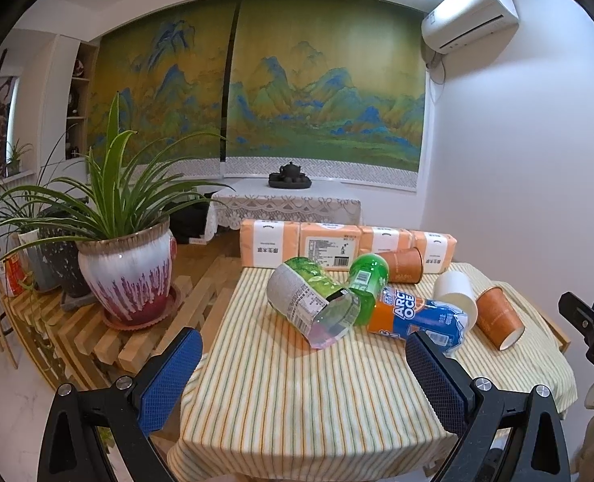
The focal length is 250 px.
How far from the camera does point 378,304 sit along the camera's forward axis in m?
0.281

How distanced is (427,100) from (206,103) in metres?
1.667

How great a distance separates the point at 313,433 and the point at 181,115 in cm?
201.6

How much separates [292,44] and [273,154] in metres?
0.889

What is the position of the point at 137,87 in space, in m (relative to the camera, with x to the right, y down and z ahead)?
(-1.330, -1.305, 1.454)

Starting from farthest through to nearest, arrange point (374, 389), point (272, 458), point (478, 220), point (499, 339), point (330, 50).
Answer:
point (330, 50), point (478, 220), point (499, 339), point (374, 389), point (272, 458)

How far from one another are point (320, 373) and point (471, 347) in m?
0.226

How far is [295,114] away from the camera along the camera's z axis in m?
1.601

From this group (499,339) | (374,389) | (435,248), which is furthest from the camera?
(435,248)

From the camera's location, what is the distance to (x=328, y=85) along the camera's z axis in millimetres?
1511

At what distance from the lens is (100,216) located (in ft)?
0.831

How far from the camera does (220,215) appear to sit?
1.142 meters

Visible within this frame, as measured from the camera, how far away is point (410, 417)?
0.588 ft

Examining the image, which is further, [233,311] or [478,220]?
[478,220]

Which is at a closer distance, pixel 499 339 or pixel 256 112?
pixel 499 339

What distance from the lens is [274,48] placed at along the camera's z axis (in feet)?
4.600

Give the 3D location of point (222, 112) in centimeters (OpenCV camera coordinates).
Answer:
(-54.1, -93.8, 157.7)

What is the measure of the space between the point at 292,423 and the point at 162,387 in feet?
0.546

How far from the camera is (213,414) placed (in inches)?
7.12

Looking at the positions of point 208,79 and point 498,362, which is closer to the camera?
point 498,362

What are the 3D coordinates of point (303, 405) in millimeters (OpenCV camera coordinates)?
(5, 158, 201)

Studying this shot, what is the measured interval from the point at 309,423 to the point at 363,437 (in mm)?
53

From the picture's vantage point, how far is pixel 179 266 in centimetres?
110.4
